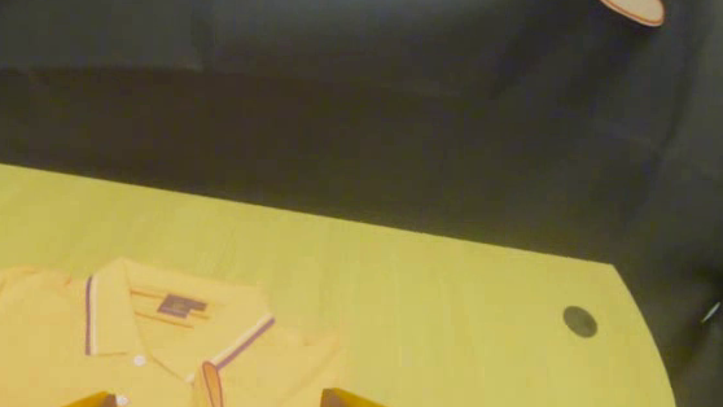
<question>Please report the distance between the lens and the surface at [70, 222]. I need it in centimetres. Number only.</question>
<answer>38.5</answer>
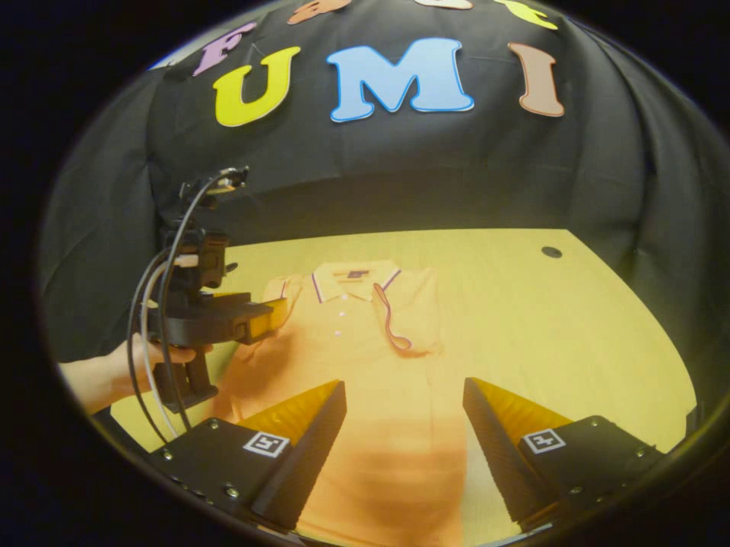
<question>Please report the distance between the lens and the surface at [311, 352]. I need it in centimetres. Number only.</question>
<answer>32.6</answer>
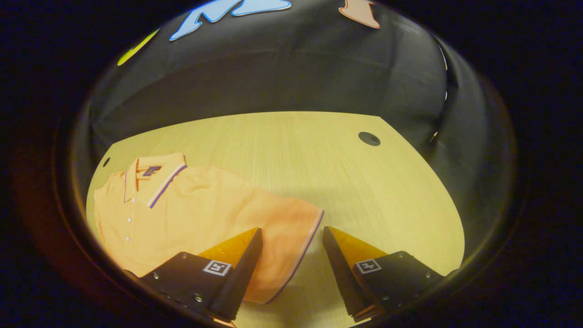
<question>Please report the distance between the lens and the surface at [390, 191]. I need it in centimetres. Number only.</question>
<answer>18.2</answer>
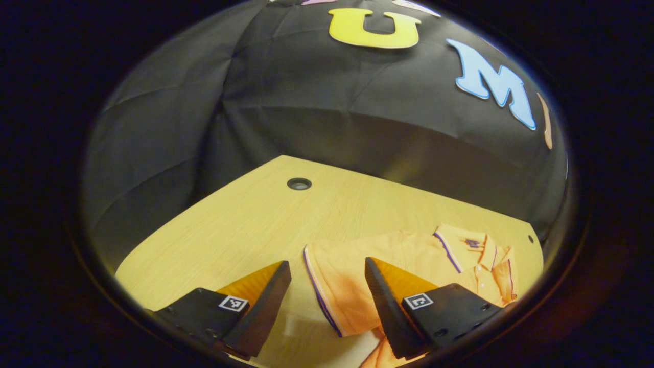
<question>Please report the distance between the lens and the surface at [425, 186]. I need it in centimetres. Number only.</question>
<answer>43.8</answer>
